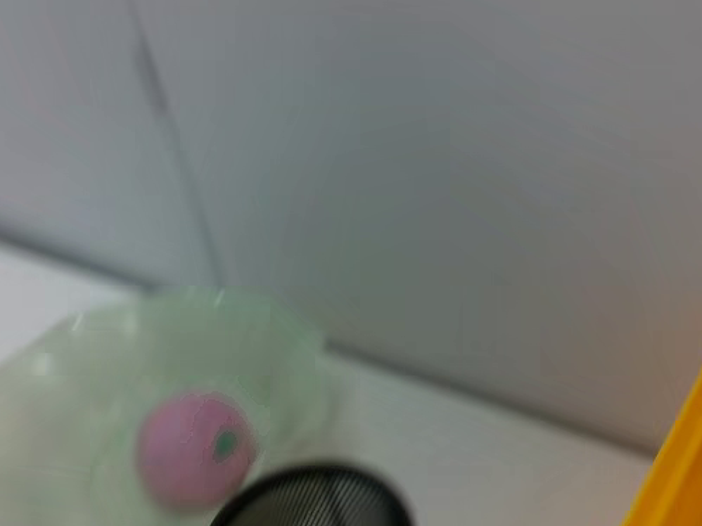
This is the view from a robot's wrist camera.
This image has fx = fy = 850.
Pixel (231, 131) closer than 100 cm to the lens?
A) No
B) Yes
B
Pixel (688, 384) closer than 60 cm to the lens?
A) No
B) Yes
B
In this picture, how far from the camera is pixel (531, 200)?
A) 40.3 cm
B) 20.3 cm
C) 80.0 cm
A
pixel (462, 298) or pixel (383, 359) nearer to camera
A) pixel (383, 359)
B) pixel (462, 298)
B
